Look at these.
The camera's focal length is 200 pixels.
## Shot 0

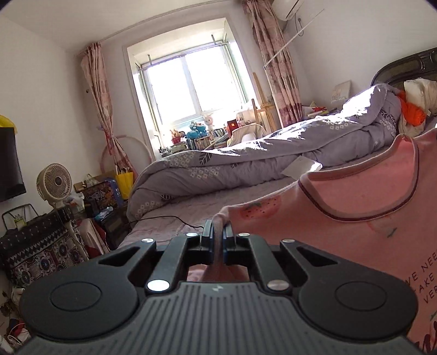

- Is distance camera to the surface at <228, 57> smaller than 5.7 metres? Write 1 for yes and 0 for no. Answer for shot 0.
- 1
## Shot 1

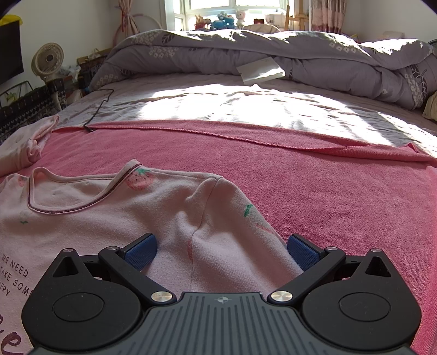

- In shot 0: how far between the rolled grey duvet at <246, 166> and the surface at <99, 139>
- 2.18 metres
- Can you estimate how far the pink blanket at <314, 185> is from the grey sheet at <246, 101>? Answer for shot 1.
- 0.31 metres
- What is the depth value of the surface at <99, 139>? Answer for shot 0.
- 2.28 metres
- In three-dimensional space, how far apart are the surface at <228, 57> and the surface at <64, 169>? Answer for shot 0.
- 2.71 metres
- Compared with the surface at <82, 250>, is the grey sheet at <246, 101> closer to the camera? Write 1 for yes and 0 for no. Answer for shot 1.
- 0
